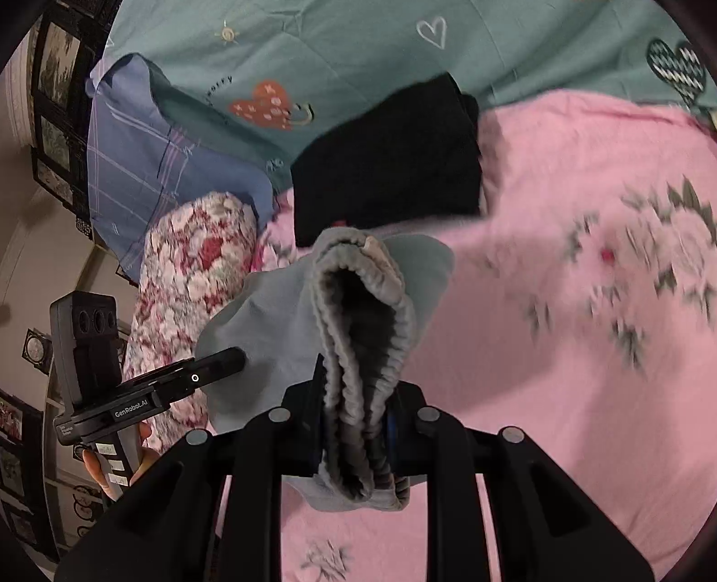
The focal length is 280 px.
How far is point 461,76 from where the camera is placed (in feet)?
0.985

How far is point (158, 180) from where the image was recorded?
2.124ft

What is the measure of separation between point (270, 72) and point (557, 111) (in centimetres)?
44.6

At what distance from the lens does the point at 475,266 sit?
11.09 inches

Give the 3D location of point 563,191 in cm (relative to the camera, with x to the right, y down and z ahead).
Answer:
(22.7, -11.0, 23.3)

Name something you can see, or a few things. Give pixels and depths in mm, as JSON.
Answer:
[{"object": "blue pillow", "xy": [146, 163], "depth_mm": 583}, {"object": "red floral roll", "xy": [186, 286], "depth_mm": 541}]

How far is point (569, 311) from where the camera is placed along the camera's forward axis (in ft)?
0.669

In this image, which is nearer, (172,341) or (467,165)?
(467,165)

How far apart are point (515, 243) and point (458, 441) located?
0.257m

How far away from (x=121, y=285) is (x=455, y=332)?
8.614ft

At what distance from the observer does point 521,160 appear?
27.2 centimetres

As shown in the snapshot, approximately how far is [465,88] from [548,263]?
0.293 meters

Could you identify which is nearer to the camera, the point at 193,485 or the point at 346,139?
the point at 193,485

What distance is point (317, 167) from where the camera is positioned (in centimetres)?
34.3

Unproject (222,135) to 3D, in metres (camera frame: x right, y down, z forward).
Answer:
(-0.315, -0.363, 0.523)

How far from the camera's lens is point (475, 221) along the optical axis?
0.297m

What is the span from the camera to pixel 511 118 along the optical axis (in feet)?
0.924

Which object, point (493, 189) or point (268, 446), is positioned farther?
point (493, 189)
